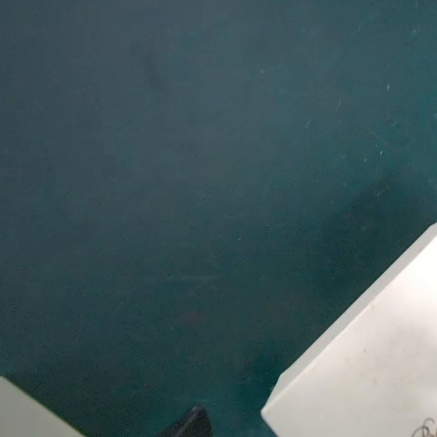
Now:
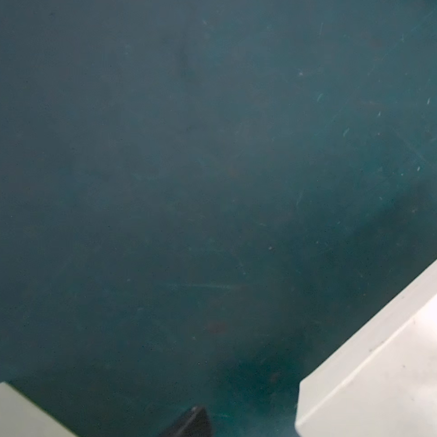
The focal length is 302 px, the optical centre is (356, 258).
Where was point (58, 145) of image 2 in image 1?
[42, 158]
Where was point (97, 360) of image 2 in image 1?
[85, 354]
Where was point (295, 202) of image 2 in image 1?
[263, 194]
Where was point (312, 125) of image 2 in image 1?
[275, 119]
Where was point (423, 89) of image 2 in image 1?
[382, 75]
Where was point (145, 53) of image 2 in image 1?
[116, 66]
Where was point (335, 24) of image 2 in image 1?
[293, 20]
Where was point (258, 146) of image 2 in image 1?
[224, 144]
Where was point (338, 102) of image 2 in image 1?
[299, 96]
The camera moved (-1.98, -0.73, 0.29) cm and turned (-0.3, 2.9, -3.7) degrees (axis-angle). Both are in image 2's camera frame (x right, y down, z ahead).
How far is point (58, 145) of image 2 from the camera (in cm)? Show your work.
In image 1: (42, 158)
Lens distortion: small, but non-square pixels can throw off triangulation
Depth ~ 11.4 cm
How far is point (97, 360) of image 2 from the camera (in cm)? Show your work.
In image 1: (85, 354)
Lens distortion: small, but non-square pixels can throw off triangulation
Depth ~ 11.1 cm
